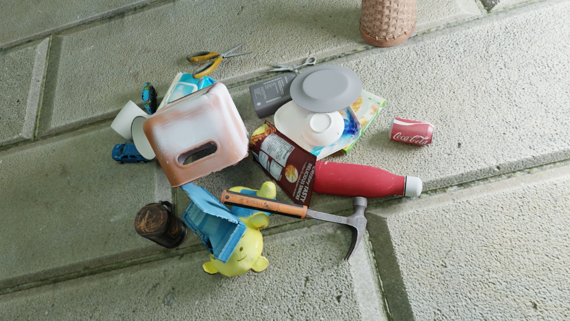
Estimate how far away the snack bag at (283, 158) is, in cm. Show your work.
Edges: (252, 133), (311, 194)
True size ≈ 19.6 cm
Size in the image = √((311 − 252)² + (194 − 133)²) = 85 px
Focal length ≈ 410 px
Distance = focal length × true size ÷ size in the image = 410 × 19.6 ÷ 85 = 94.5 cm
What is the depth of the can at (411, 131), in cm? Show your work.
Edges: (389, 127), (432, 135)
True size ≈ 10.1 cm
Size in the image = √((432 − 389)² + (135 − 127)²) = 44 px
Distance = focal length × true size ÷ size in the image = 410 × 10.1 ÷ 44 = 94.1 cm
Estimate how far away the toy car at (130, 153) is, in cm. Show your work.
Edges: (116, 161), (149, 159)
True size ≈ 8.9 cm
Size in the image = √((149 − 116)² + (161 − 159)²) = 33 px
Distance = focal length × true size ÷ size in the image = 410 × 8.9 ÷ 33 = 110.6 cm
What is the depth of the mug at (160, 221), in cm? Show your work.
Edges: (134, 226), (186, 226)
True size ≈ 12.2 cm
Size in the image = 186 − 134 = 52 px
Distance = focal length × true size ÷ size in the image = 410 × 12.2 ÷ 52 = 96.2 cm
